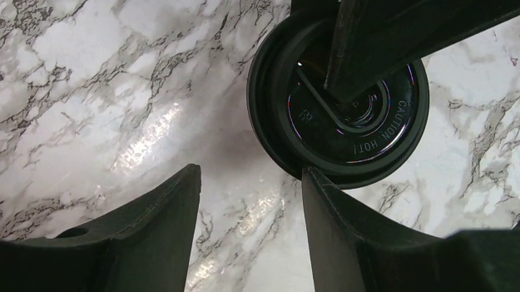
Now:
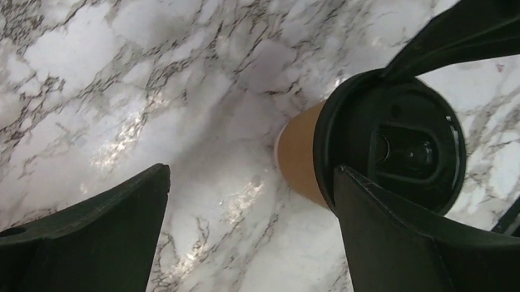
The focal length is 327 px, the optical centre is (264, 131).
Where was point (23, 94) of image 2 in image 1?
[31, 83]
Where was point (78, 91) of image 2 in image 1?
[84, 81]
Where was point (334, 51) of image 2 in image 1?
hidden
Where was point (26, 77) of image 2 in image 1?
[34, 67]
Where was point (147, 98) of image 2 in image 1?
[152, 88]
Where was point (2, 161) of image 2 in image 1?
[9, 150]
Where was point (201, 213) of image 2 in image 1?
[205, 207]
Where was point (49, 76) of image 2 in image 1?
[56, 66]
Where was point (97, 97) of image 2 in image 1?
[103, 87]
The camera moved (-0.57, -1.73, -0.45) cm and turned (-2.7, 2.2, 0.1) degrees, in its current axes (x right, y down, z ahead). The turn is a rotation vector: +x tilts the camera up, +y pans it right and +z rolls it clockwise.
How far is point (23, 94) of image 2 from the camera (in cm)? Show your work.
Match in image 1: (31, 83)
Lens distortion: small
Without the rotation = (31, 83) rotated by (2.7, -2.2, -0.1) degrees = (9, 66)
Shift in y = 66 - 94 = -28 px
Pixels from centre = 66 - 131 = -65 px
Depth = (focal length * move down - pixels from centre * move ahead) / shift = (327 * (-1.73) - (-65) * (-0.45)) / (-28) = (-565.71 - 29.25) / (-28) = -594.96 / (-28) = 21.2 cm
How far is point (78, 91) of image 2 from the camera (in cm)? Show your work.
Match in image 1: (84, 81)
Lens distortion: small
Without the rotation = (84, 81) rotated by (2.7, -2.2, -0.1) degrees = (66, 64)
Shift in y = 64 - 91 = -27 px
Pixels from centre = 64 - 131 = -67 px
Depth = (focal length * move down - pixels from centre * move ahead) / shift = (327 * (-1.73) - (-67) * (-0.45)) / (-27) = (-565.71 - 30.15) / (-27) = -595.86 / (-27) = 22.1 cm
